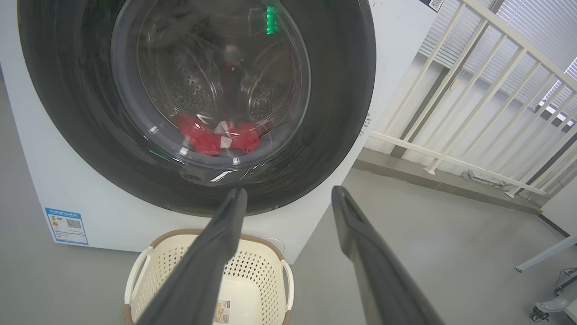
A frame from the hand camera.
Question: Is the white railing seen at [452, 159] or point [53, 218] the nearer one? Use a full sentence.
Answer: Between the white railing seen at [452, 159] and point [53, 218], the one closer to the camera is point [53, 218].

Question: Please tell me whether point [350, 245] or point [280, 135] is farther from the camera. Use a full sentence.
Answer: In this photo, of point [350, 245] and point [280, 135], the more distant one is point [280, 135].

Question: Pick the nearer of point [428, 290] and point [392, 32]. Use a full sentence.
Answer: Depth-wise, of point [428, 290] and point [392, 32], the nearer is point [392, 32].

